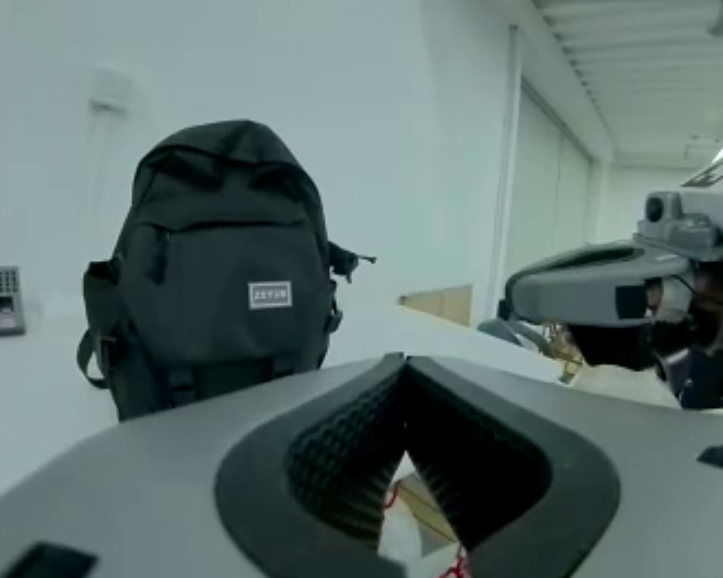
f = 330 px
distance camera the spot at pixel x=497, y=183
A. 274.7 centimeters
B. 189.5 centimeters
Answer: B
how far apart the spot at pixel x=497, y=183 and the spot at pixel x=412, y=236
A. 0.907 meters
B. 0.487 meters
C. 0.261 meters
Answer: A
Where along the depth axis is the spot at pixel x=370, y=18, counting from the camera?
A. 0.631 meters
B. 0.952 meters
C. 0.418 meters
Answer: B
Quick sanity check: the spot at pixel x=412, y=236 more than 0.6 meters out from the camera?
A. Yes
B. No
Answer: A
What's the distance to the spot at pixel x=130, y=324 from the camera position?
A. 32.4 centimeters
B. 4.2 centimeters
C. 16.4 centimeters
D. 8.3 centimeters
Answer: A
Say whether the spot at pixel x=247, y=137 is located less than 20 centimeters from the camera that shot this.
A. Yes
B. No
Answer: B
